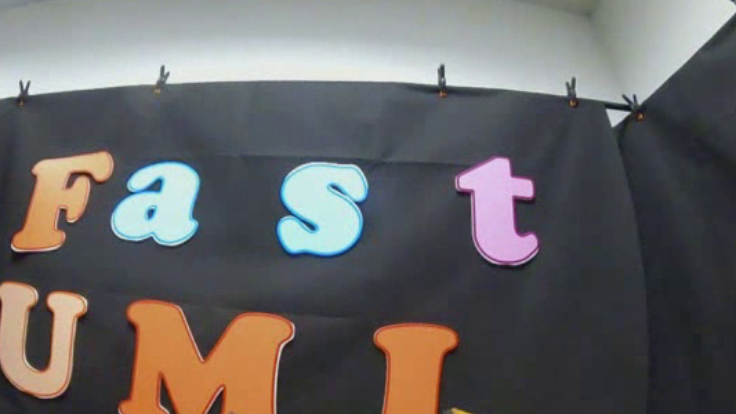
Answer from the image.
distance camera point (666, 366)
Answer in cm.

Its depth is about 65.4 cm.

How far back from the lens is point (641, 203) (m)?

About 0.820 m from the camera.

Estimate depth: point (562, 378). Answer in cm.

Roughly 67.1 cm.

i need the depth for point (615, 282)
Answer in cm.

It's about 74.8 cm away.

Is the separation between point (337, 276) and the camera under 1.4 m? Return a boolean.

true

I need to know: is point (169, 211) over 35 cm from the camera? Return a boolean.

true

